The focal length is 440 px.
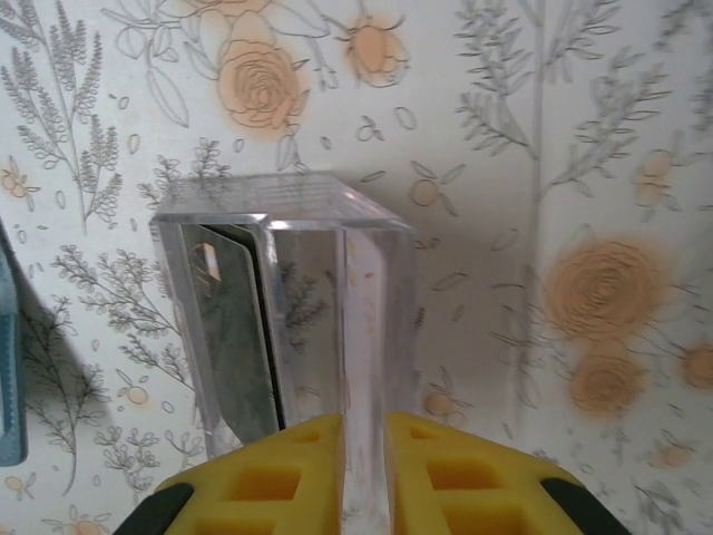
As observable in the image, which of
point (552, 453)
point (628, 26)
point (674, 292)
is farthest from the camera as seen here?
point (552, 453)

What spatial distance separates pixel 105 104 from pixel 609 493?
26.0 centimetres

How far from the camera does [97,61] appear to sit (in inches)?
5.52

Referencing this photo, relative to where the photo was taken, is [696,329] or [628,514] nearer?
[696,329]

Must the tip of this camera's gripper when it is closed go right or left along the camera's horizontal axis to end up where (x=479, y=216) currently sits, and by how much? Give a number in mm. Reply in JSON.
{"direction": "right", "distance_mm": 41}

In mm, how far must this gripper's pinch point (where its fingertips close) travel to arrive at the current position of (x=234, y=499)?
36

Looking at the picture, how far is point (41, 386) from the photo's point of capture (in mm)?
188

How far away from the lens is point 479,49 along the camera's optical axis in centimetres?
13.4

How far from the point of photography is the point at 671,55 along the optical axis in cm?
13.2

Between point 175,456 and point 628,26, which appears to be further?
point 175,456

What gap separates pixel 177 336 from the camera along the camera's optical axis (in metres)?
0.176

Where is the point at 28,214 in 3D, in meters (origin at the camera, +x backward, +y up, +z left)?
(-0.160, 0.020, 0.123)

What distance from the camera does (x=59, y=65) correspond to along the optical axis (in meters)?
0.141

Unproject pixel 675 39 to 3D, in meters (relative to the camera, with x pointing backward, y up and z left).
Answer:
(-0.131, 0.069, -0.096)

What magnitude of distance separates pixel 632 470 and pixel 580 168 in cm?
13.9

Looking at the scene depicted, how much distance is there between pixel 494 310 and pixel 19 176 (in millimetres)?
181

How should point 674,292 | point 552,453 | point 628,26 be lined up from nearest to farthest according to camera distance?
1. point 628,26
2. point 674,292
3. point 552,453

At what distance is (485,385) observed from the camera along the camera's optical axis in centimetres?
17.8

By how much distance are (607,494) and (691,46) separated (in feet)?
0.601

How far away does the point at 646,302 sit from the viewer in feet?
0.531

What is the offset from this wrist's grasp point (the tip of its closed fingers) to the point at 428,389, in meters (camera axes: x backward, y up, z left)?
(-0.087, -0.015, -0.027)

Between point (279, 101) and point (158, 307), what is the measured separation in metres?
0.093

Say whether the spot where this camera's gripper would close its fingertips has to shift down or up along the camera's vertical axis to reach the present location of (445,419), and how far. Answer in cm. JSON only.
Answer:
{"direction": "down", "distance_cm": 2.9}

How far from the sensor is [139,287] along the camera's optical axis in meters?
0.169

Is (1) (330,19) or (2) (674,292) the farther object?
(2) (674,292)

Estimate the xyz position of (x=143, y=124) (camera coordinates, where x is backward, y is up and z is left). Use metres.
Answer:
(-0.147, 0.049, 0.074)

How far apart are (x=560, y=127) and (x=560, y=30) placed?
2.9cm
